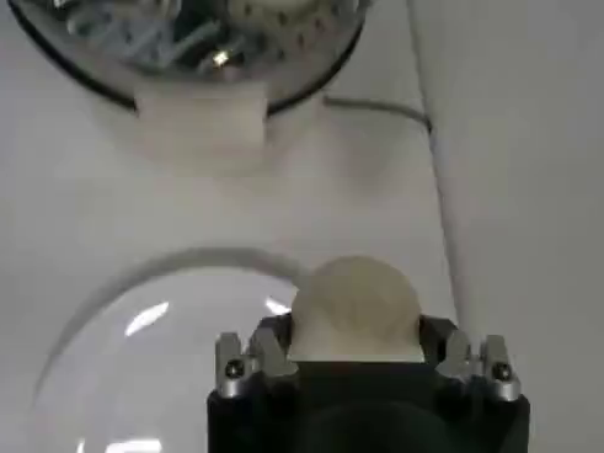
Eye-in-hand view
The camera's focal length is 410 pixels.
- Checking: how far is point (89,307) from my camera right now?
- 397 millimetres
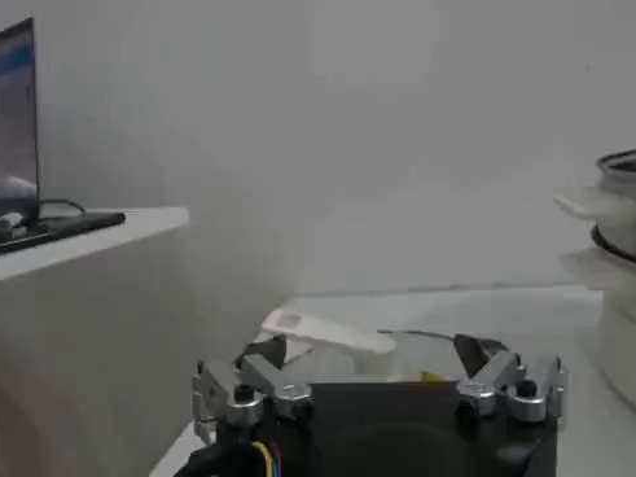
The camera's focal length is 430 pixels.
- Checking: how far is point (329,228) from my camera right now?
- 763 millimetres
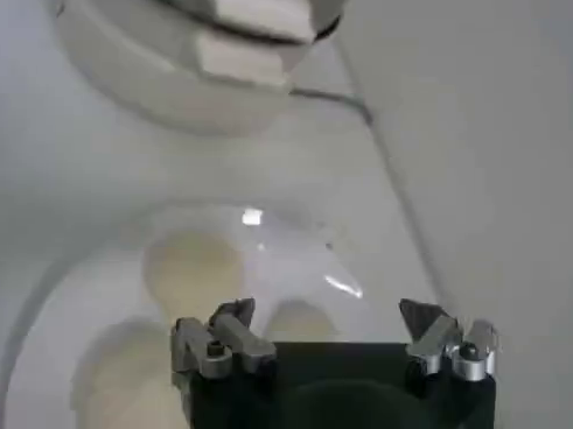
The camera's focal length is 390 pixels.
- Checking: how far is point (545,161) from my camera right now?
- 393 millimetres
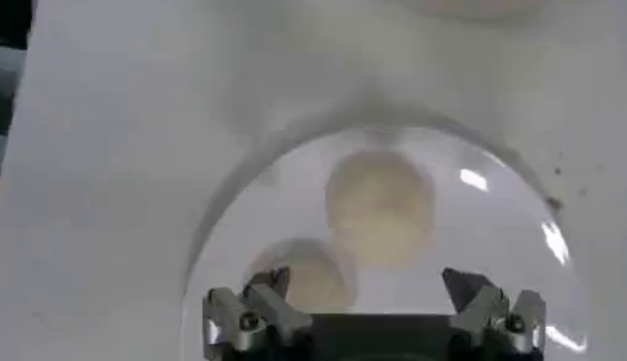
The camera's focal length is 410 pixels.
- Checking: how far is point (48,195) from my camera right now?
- 312 millimetres
